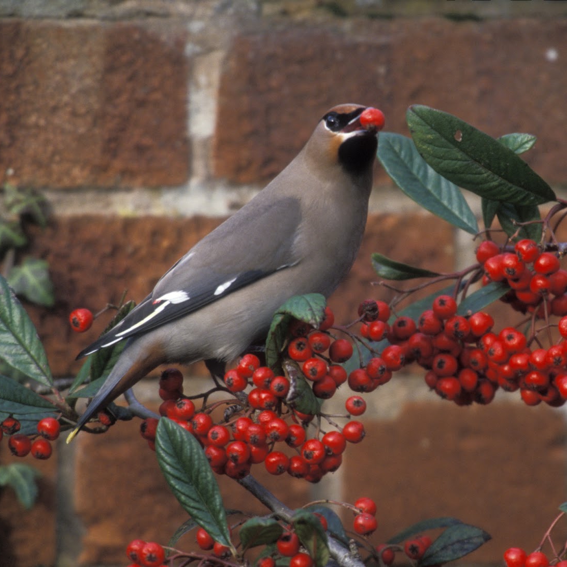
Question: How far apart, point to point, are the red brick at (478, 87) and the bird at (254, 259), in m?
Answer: Somewhere around 0.170 m.

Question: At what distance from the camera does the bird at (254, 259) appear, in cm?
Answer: Roughly 54.1 cm.

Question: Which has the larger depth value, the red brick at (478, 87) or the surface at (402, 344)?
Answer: Looks like the red brick at (478, 87).

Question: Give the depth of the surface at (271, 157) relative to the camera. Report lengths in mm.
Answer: Depth: 650 mm.

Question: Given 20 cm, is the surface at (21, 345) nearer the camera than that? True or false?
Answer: False

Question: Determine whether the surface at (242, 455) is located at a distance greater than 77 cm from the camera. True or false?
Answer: False

